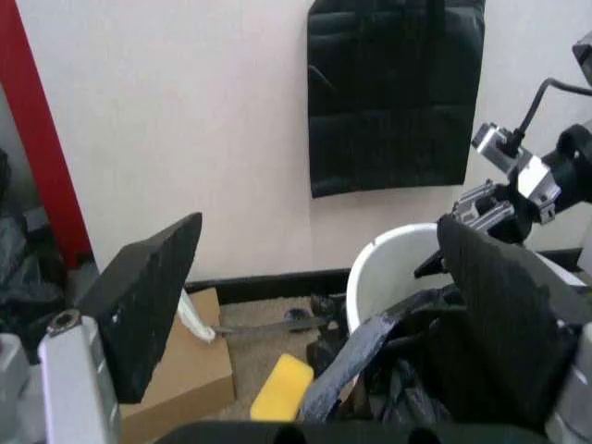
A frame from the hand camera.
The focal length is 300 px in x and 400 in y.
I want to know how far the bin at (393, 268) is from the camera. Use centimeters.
38.9 centimeters.

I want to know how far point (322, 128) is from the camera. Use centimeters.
53.6 centimeters.

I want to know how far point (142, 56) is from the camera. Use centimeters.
49.5 centimeters.

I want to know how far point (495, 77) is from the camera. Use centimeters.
56.2 centimeters.

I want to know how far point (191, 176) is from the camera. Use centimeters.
58.0 centimeters.

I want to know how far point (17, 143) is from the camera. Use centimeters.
70.7 centimeters.

